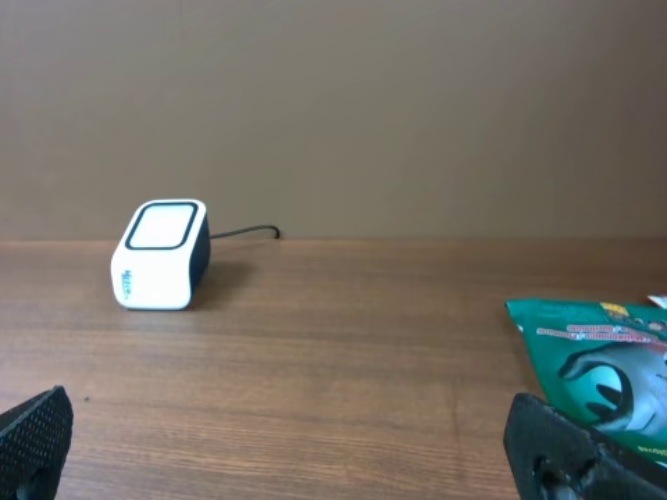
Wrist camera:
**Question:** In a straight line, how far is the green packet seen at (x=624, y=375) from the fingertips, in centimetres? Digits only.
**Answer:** 34.8

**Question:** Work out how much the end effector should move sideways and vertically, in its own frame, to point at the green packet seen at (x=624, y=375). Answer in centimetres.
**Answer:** 24.7 right and 15.2 down

